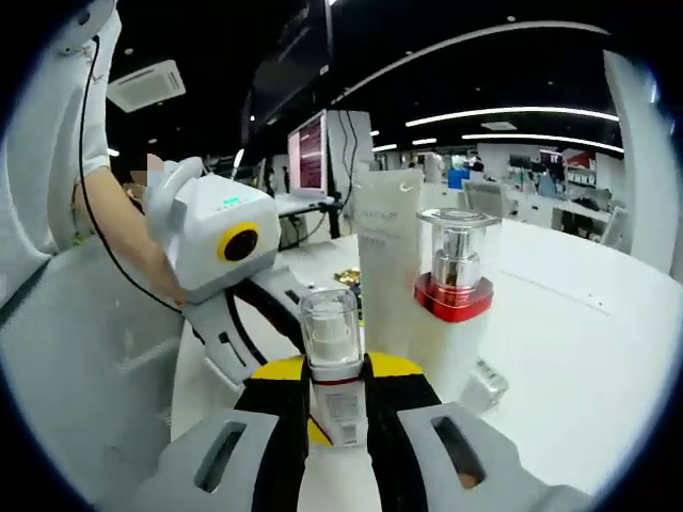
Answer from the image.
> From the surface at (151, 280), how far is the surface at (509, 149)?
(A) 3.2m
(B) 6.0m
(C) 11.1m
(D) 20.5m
B
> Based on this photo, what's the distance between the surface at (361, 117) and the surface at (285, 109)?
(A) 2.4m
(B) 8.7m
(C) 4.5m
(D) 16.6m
C
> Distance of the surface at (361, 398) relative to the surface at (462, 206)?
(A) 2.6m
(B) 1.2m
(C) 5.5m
A
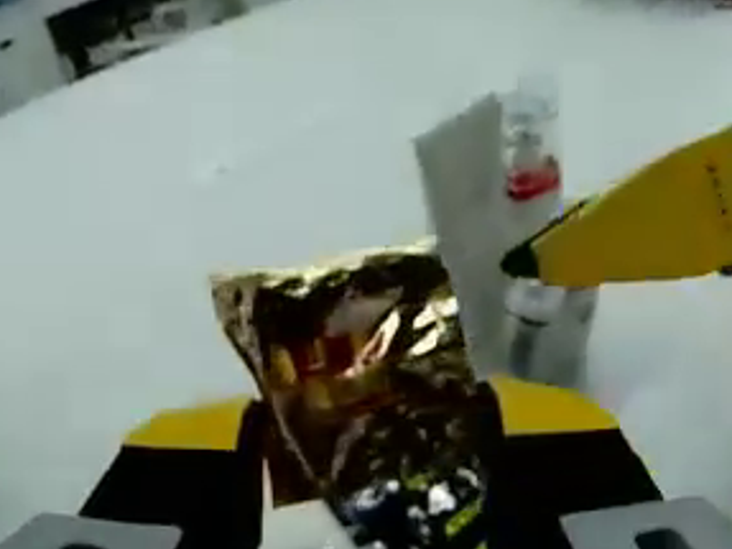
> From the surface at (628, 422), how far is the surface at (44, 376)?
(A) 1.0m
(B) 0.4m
B
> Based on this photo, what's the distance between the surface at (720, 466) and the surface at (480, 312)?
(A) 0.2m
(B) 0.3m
A
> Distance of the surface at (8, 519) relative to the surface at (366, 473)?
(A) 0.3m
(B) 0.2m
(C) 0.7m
A
